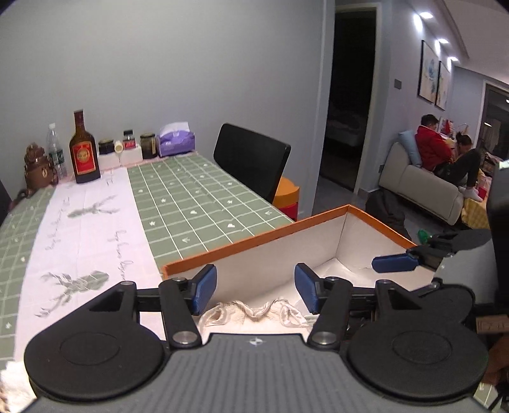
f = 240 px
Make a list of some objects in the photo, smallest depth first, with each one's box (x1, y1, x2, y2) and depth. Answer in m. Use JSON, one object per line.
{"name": "brown glass bottle", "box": [69, 110, 101, 184], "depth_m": 0.619}
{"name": "black chair", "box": [213, 123, 291, 203], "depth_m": 0.703}
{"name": "small glass jar", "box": [98, 139, 114, 155], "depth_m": 0.750}
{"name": "small glass jar", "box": [123, 130, 136, 150], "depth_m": 0.806}
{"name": "small glass jar", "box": [140, 133, 157, 159], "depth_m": 0.850}
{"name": "purple tissue pack", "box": [158, 130, 195, 157], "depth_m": 0.889}
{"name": "orange stool", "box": [273, 177, 299, 221], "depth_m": 1.044}
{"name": "gray sofa", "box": [379, 142, 464, 225], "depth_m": 1.741}
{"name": "black backpack", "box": [365, 189, 411, 241], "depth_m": 1.975}
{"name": "framed picture", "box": [418, 40, 439, 104], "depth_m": 2.202}

